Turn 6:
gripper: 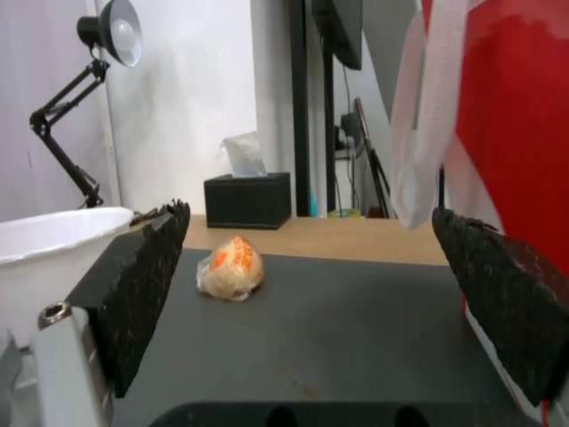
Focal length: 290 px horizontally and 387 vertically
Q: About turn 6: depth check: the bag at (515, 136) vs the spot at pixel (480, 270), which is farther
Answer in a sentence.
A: The bag at (515, 136) is further away.
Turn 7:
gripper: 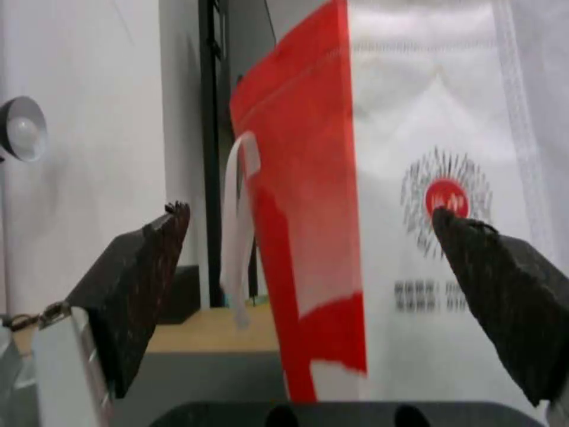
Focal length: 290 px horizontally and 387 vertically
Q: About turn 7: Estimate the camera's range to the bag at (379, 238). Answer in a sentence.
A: It's about 6.1 inches away.
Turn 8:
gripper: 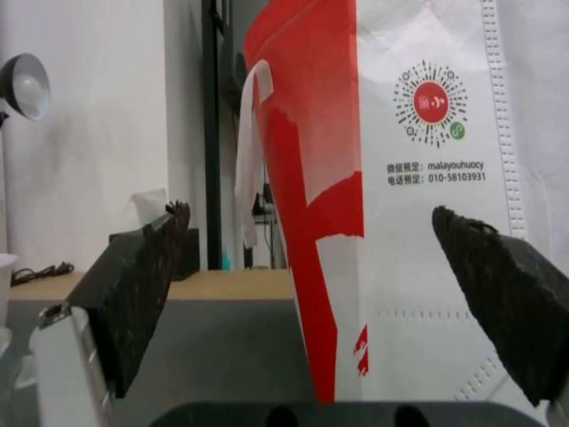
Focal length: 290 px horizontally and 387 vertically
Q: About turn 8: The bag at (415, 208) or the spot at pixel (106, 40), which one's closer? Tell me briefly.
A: the bag at (415, 208)
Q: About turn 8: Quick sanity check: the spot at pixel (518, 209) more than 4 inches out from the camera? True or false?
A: true
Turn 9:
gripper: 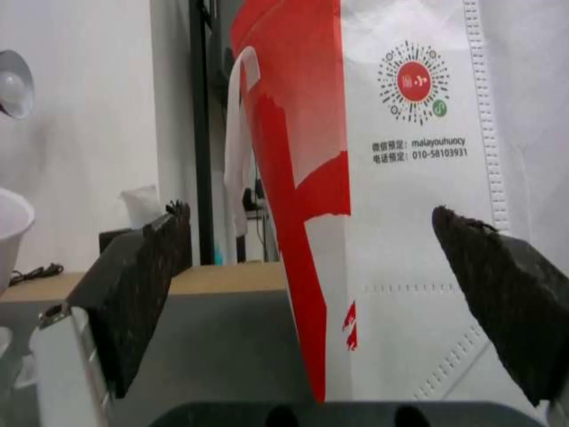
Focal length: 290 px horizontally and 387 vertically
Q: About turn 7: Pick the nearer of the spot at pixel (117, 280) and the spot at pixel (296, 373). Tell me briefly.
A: Going with the spot at pixel (117, 280).
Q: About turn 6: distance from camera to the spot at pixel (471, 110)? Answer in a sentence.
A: It's roughly 7.0 inches from the lens.
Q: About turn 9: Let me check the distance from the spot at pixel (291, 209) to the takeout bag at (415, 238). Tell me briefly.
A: About 3.5 inches, straight-line.
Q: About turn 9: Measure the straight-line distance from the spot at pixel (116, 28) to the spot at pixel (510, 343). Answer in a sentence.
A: I get 41.8 inches.
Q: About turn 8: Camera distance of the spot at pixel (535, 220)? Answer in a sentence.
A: That's 6.8 inches.
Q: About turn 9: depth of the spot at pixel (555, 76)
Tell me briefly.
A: Estimated at 7.2 inches.
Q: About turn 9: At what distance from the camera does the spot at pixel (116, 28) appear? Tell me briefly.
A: Looks like 33.9 inches.
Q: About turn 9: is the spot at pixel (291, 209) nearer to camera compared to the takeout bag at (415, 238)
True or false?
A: false
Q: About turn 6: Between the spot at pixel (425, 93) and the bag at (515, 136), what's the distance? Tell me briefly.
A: Approximately 1.9 inches.
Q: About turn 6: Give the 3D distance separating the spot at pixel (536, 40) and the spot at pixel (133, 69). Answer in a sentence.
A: They're about 41.1 inches apart.
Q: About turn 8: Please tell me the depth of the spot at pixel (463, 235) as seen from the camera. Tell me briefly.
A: 4.0 inches from the camera.
